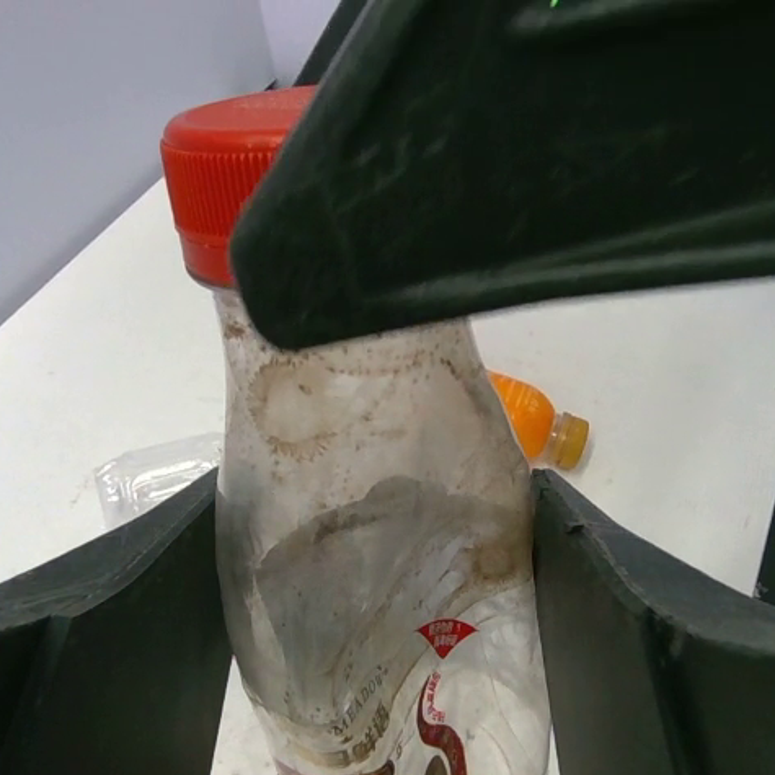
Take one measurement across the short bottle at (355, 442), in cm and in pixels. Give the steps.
Physical size ≈ 4.5 cm
Edge pixels: (222, 461), (506, 422)
Size in the image = √((506 - 222)² + (461 - 422)²) = 287 px
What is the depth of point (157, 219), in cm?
76.6
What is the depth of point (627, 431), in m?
0.571
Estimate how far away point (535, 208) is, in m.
0.062
